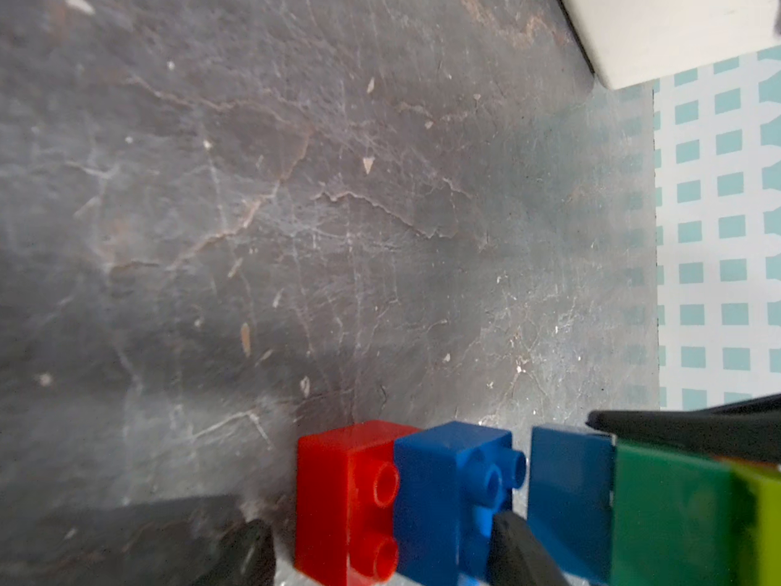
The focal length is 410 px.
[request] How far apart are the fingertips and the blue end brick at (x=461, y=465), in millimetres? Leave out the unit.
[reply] 25
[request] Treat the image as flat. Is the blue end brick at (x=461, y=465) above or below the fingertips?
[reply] above
